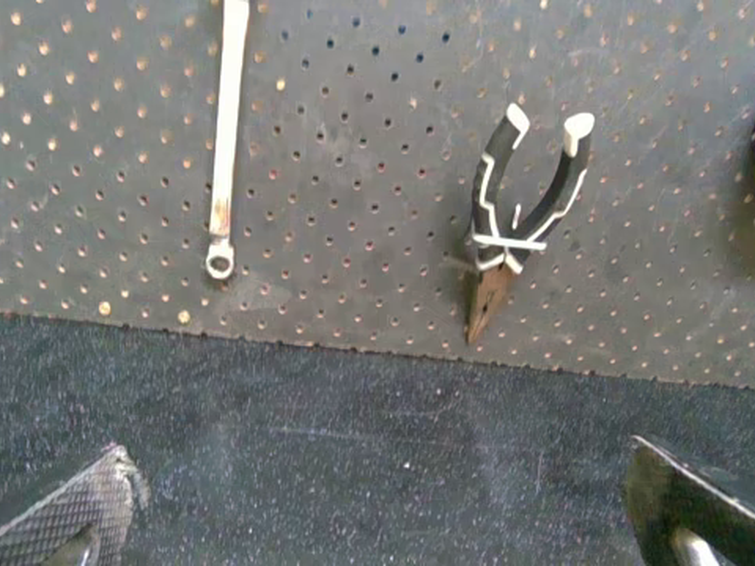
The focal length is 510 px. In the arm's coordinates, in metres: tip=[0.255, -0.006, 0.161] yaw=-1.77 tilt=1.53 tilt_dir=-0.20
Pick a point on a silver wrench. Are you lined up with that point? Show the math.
Silver wrench: pixel (220, 260)
Spot straight below the gripper: below the picture
Offset right in the picture ≈ -0.099 m
Offset up in the picture ≈ 0.238 m
Picture right, in the arm's axes = (cos(yaw), sin(yaw)) = (cos(-1.77), sin(-1.77)) = (-0.198, -0.980)
Picture up, in the arm's axes = (-sin(yaw), cos(yaw)) = (0.980, -0.198)
Move = offset right × picture right + offset up × picture up = -0.099 × (-0.198, -0.980) + 0.238 × (0.980, -0.198) = (0.253, 0.050) m
Goal = tip + move = (0.255, -0.006) + (0.253, 0.050) = (0.508, 0.044) m
Length of the move = √(0.253² + 0.050²) = 0.258 m
Lined up (within 0.02 m)? 0.258 ≥ 0.02, so no
